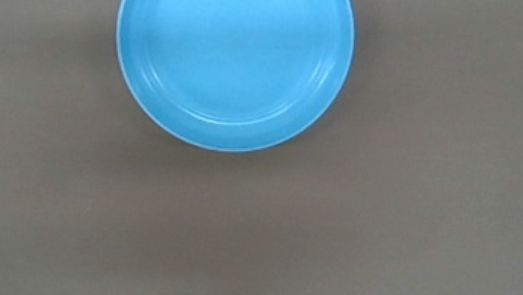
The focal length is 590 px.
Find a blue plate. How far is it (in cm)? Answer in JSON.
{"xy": [233, 34], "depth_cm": 50.2}
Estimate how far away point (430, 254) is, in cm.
58.2
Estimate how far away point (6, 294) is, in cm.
59.0
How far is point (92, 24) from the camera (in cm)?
50.3
